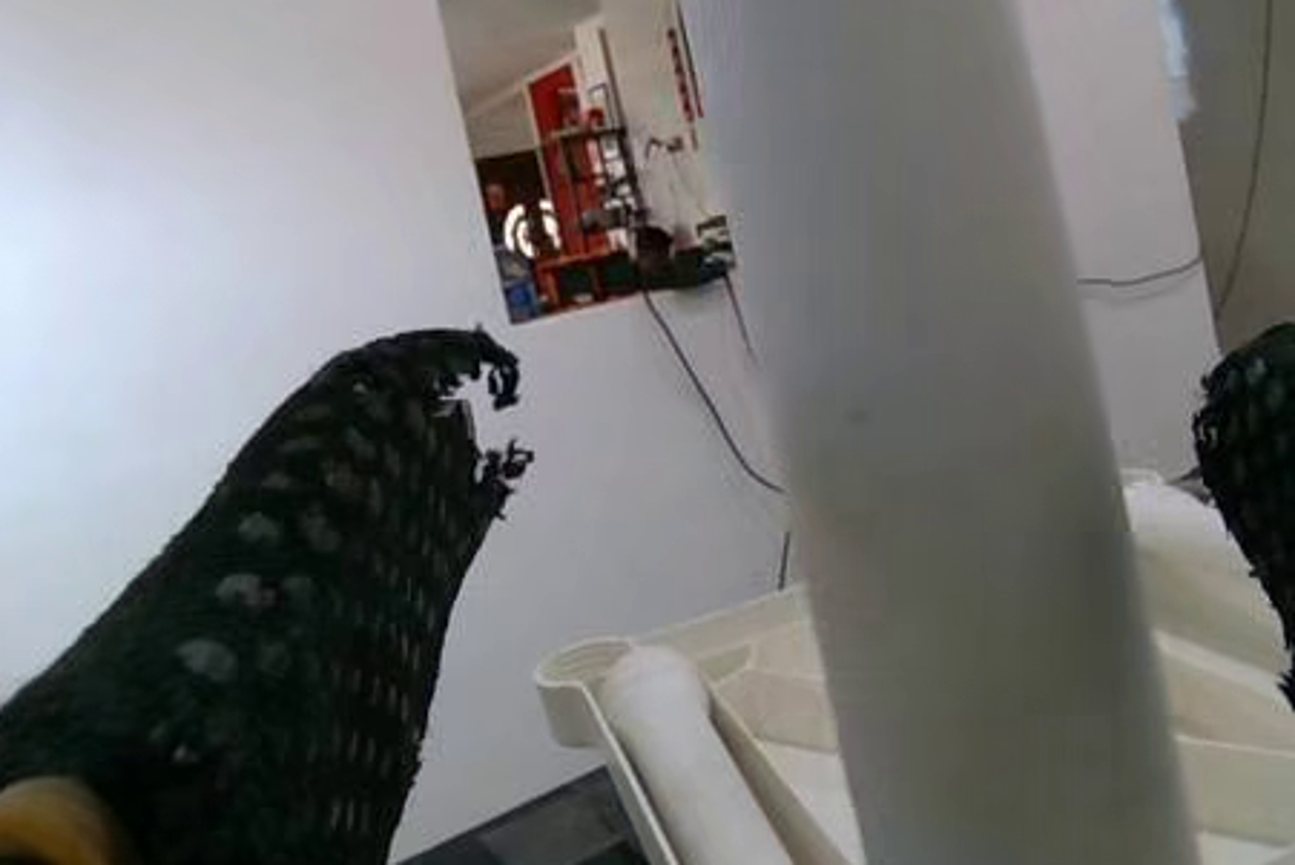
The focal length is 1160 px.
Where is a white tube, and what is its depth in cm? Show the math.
Pixel: (727, 860)
Edge pixels: (677, 857), (761, 813)
Apparent size = √((761 - 677)² + (857 - 813)²) = 95 px
True size ≈ 3.0 cm
Distance from the camera = focal length · true size / apparent size = 1160 · 3.0 / 95 = 36.6 cm
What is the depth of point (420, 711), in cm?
7.7
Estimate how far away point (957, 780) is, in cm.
9.0
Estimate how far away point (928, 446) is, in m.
0.09
